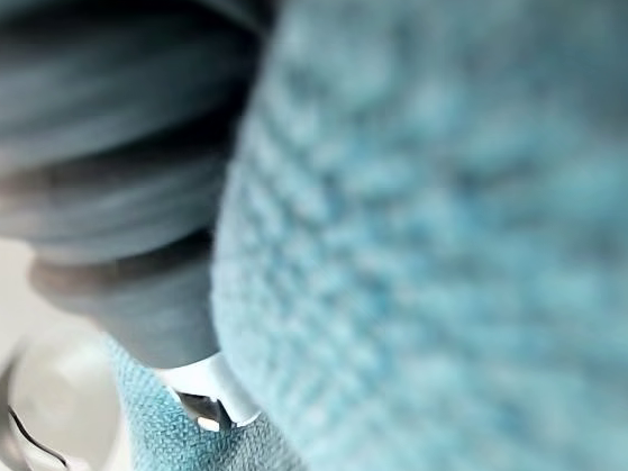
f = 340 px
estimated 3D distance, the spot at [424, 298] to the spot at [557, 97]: 24 millimetres
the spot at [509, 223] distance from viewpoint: 36 millimetres
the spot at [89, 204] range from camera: 45 millimetres
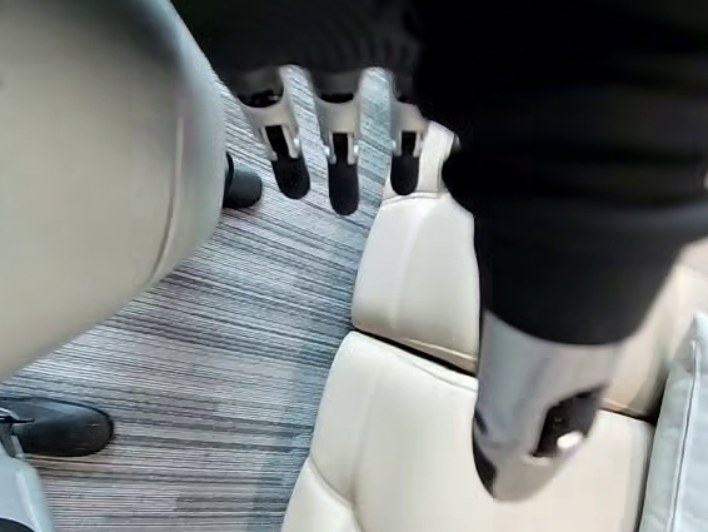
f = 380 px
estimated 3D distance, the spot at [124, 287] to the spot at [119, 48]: 63 millimetres
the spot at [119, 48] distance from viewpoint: 89 millimetres
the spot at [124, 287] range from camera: 116 millimetres
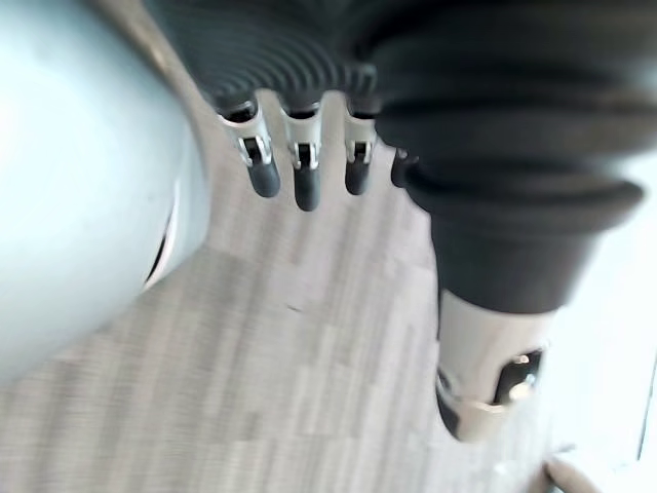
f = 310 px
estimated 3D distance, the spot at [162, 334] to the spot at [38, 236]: 448 millimetres
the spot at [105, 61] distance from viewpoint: 178 millimetres
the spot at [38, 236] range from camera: 138 millimetres
